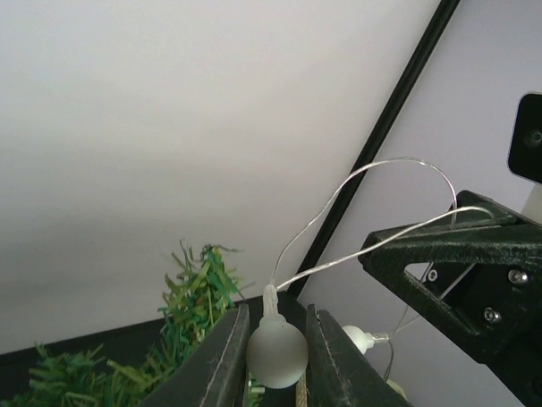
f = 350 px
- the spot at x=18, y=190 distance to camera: 43 cm.
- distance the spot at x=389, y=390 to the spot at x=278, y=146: 65 cm.
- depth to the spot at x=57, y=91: 40 cm.
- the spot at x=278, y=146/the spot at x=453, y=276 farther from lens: The spot at x=278, y=146.
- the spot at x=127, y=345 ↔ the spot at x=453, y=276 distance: 62 cm.
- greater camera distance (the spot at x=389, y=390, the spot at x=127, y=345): The spot at x=127, y=345.
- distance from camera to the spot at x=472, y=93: 77 cm.
